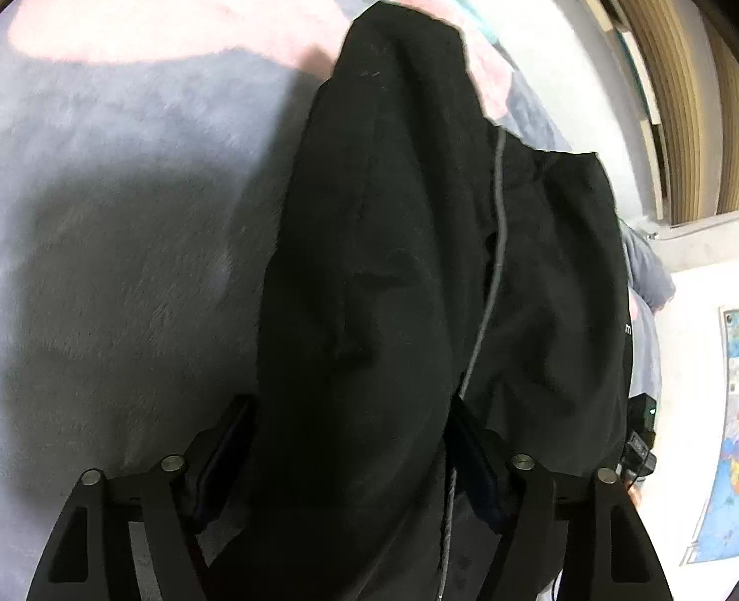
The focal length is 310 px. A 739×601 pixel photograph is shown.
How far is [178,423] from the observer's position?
88 millimetres

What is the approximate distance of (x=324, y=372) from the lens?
0.075 metres

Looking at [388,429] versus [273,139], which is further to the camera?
[273,139]

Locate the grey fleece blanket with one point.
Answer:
(106, 256)

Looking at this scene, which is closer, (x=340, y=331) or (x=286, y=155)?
(x=340, y=331)

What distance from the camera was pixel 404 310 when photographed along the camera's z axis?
0.270 ft

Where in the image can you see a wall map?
(734, 426)

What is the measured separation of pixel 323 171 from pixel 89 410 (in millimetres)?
107

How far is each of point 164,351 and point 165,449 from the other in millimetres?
35

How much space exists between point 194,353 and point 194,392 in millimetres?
14

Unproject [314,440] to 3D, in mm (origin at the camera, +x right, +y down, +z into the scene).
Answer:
(-13, 34, 71)

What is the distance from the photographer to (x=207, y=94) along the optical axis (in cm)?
9.6

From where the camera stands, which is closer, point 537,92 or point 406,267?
point 406,267

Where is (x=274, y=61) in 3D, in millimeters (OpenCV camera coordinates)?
(-46, -123, 121)

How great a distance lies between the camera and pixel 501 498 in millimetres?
63

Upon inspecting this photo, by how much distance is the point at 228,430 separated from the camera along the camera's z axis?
79mm

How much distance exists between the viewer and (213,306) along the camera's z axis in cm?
9.9

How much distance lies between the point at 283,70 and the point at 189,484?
17.5 centimetres

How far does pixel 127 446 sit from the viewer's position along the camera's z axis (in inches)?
2.90

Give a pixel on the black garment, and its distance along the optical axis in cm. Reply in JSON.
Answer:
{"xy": [372, 286], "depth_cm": 8.0}
